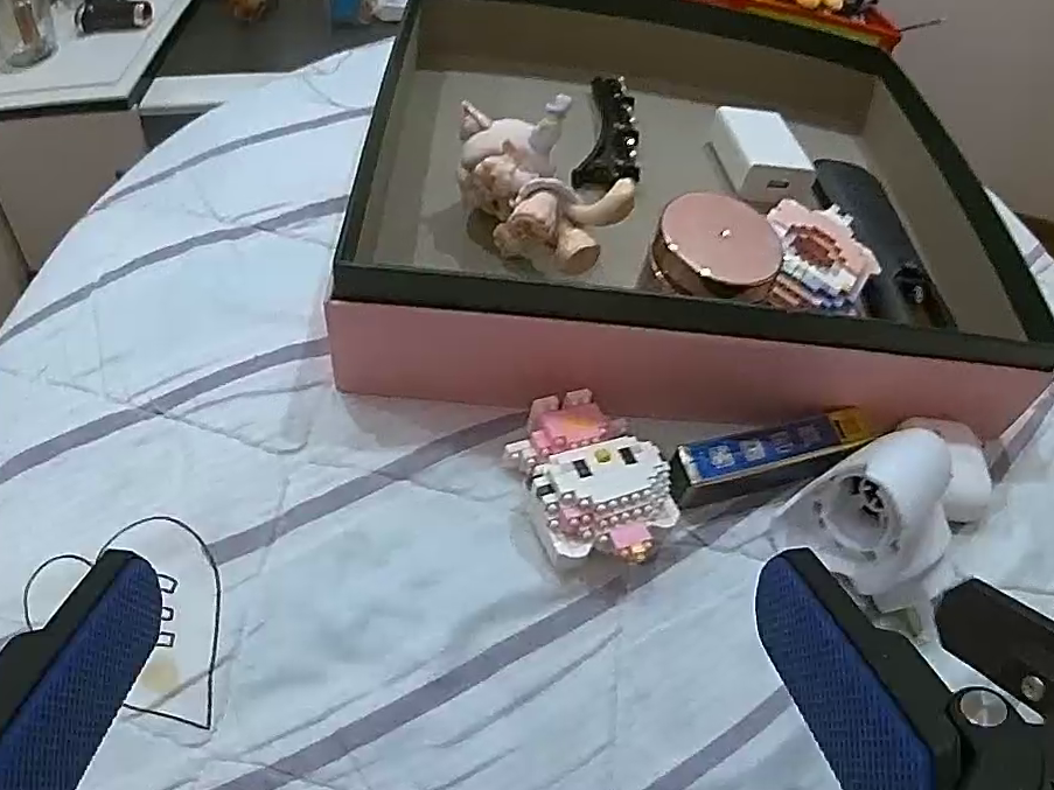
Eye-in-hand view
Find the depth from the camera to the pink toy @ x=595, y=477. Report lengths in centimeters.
20.5 centimetres.
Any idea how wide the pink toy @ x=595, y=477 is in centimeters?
5.1 centimetres.
